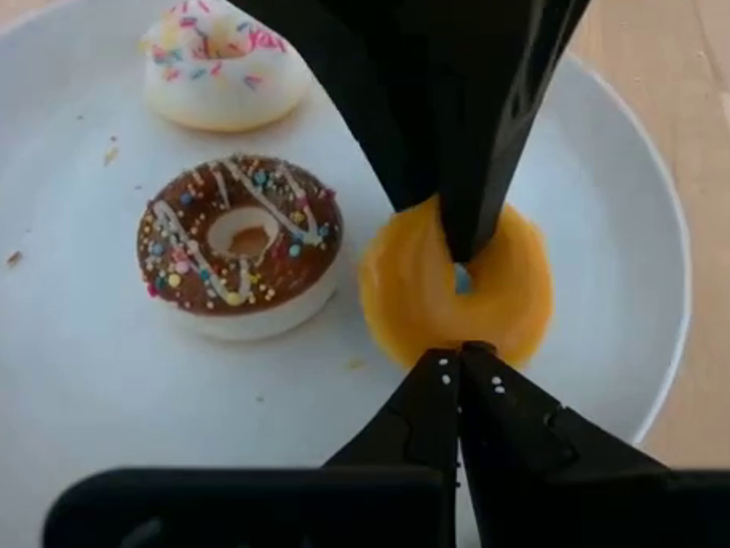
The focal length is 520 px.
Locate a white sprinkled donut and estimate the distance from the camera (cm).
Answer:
[219,63], 14.8 cm

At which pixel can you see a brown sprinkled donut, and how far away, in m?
(240, 246), 0.123 m

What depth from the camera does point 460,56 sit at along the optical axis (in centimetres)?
7.8

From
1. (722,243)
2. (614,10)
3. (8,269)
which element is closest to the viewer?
(8,269)

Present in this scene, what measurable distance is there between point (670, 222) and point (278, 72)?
4.61 inches

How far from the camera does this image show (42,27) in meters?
0.157

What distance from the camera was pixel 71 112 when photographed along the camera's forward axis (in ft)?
0.526

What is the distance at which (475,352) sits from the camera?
0.321 ft

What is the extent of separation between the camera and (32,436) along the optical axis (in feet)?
0.350

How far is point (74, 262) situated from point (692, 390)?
16.0 centimetres

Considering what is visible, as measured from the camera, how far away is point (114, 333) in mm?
124

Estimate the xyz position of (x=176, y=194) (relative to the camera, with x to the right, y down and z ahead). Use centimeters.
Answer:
(-4.4, -1.9, 12.4)

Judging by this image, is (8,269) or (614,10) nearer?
(8,269)

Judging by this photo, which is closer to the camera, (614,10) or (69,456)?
(69,456)

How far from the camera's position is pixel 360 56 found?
8.9cm

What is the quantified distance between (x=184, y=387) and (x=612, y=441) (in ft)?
0.295

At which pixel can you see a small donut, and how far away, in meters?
[448,286], 0.110 meters

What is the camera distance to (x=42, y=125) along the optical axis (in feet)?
0.508

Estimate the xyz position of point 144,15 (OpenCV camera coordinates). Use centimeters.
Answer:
(-7.1, -8.4, 17.3)

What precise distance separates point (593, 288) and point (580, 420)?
0.074 m
